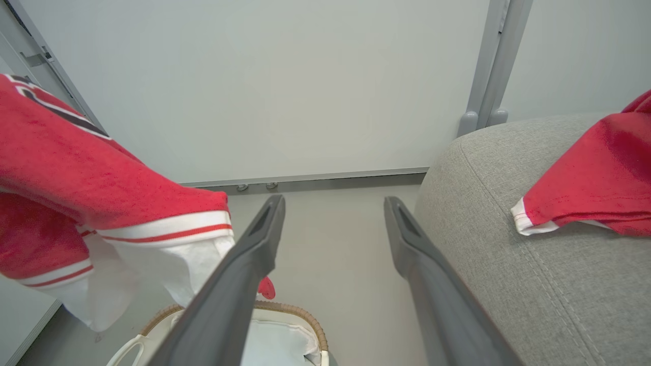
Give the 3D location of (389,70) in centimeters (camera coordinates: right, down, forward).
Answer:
(14.0, -24.3, 53.5)

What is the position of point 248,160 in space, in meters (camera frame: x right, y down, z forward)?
(-0.217, -0.065, 0.707)

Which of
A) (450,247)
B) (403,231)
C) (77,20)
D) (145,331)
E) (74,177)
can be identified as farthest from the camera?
(77,20)

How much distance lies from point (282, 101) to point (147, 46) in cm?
30.7

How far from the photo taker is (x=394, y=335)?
1.486 feet

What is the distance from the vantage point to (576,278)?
175mm

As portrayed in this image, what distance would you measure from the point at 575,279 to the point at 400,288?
0.37 m

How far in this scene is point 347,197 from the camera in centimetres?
74.5

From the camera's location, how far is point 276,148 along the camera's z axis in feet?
2.22

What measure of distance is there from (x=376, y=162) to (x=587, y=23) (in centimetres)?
51.0

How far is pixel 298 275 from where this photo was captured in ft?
1.87

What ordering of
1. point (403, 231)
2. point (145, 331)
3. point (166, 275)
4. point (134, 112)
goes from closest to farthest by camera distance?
point (403, 231), point (166, 275), point (145, 331), point (134, 112)

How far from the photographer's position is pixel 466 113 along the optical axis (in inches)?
22.87

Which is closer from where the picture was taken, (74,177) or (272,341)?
(74,177)

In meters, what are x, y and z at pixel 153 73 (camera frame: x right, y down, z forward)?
(-0.393, -0.253, 0.559)

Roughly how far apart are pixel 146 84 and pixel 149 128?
12.7cm

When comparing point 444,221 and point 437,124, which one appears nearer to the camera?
point 444,221

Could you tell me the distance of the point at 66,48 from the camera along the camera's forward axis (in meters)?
0.53

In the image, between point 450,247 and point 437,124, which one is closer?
point 450,247

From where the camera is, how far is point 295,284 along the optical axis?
0.56 m

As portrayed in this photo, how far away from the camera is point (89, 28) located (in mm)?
500

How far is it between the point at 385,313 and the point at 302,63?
54.1 cm

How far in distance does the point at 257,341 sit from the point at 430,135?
1.900ft
